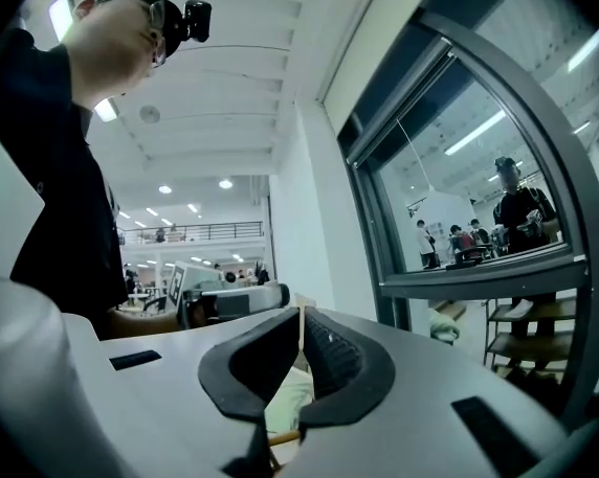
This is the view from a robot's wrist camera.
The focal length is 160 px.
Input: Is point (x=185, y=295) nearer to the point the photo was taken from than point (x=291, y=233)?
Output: Yes.
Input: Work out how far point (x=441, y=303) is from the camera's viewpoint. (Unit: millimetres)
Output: 2246 mm.
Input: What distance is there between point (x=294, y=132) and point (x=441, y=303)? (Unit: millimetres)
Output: 3602 mm.
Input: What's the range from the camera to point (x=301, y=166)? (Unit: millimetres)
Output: 1119 mm.
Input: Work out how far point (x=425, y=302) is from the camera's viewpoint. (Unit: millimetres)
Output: 895 mm.
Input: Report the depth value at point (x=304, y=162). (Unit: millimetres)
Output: 1039 mm.
